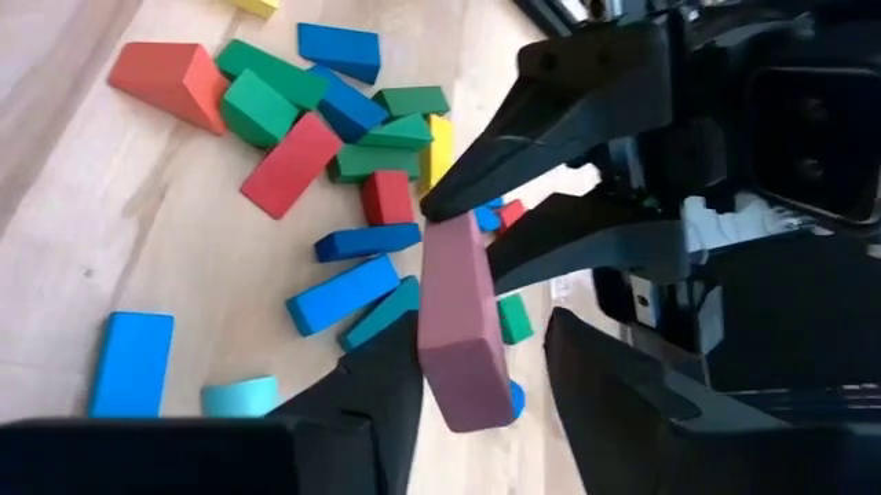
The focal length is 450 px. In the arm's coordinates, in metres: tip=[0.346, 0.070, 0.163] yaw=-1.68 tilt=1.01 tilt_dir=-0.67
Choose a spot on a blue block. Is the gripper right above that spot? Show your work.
Blue block: pixel (132, 362)
Spot straight below the gripper: (257, 392)
Error right in the picture ≈ -0.055 m
Error up in the picture ≈ 0.007 m
Picture right, in the arm's axes = (cos(yaw), sin(yaw)) = (cos(-1.68), sin(-1.68)) = (-0.109, -0.994)
Picture up, in the arm's axes = (-sin(yaw), cos(yaw)) = (0.994, -0.109)
Move = error right × picture right + error up × picture up = -0.055 × (-0.109, -0.994) + 0.007 × (0.994, -0.109) = (0.013, 0.054) m
Target = tip + move = (0.346, 0.070) + (0.013, 0.054) = (0.359, 0.124) m
Distance to move = √(0.013² + 0.054²) = 0.056 m
Lined up (within 0.02 m)? 0.056 ≥ 0.02, so no
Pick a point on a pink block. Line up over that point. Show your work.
Pink block: pixel (460, 332)
Spot straight below the gripper: (257, 392)
Error right in the picture ≈ -0.018 m (measured in the arm's xy plane; from this camera angle, the point appears right of the landing spot)
Error up in the picture ≈ -0.007 m (measured in the arm's xy plane; from this camera angle, the point appears above the landing spot)
Picture right, in the arm's axes = (cos(yaw), sin(yaw)) = (cos(-1.68), sin(-1.68)) = (-0.109, -0.994)
Picture up, in the arm's axes = (-sin(yaw), cos(yaw)) = (0.994, -0.109)
Move = error right × picture right + error up × picture up = -0.018 × (-0.109, -0.994) + (-0.007) × (0.994, -0.109) = (-0.005, 0.019) m
Target = tip + move = (0.346, 0.070) + (-0.005, 0.019) = (0.341, 0.089) m
Distance to move = √((-0.005)² + 0.019²) = 0.01965 m
Lined up before moving (within 0.02 m)? 0.01965 < 0.02, so yes
